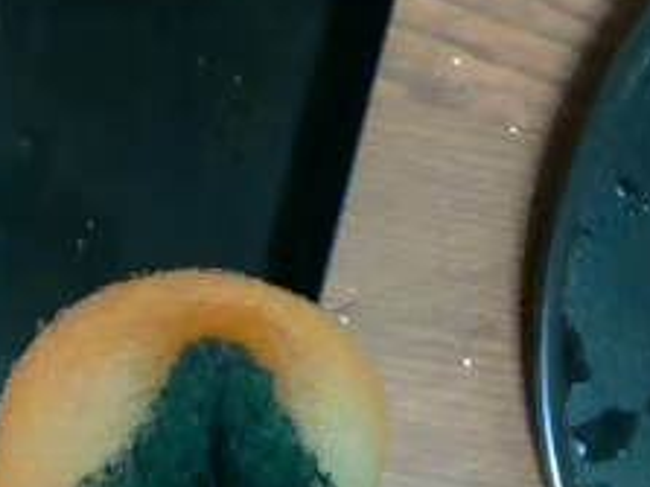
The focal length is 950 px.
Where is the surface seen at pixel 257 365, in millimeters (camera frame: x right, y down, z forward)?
(-6, 10, 78)

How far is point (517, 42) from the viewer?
34.1 cm

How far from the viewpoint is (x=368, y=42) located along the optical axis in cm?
29.1

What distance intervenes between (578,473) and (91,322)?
0.992ft

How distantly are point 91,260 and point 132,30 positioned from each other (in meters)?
0.07

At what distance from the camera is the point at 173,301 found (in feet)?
0.27

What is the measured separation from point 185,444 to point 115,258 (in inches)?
9.11

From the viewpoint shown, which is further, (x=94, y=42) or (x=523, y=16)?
(x=523, y=16)

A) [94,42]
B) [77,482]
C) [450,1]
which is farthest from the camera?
[450,1]

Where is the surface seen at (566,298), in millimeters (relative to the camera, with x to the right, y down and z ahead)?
(80, 18, 337)

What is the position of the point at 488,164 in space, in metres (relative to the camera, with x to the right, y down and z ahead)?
(0.056, -0.028, 0.340)

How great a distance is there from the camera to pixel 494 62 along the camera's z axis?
0.34m

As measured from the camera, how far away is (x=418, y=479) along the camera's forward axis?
34.0 centimetres

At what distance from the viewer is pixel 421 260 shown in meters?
0.34

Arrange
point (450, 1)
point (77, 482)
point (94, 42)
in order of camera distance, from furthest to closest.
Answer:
point (450, 1), point (94, 42), point (77, 482)

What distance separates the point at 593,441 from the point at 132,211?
18.3 centimetres

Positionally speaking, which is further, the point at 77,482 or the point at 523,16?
the point at 523,16

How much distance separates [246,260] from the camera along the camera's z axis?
31.1 centimetres

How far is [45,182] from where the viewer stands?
0.29 metres

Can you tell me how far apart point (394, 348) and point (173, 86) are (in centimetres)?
11.7

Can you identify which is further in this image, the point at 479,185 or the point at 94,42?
the point at 479,185

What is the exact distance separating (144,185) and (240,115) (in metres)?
0.04

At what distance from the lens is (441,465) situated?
1.123ft
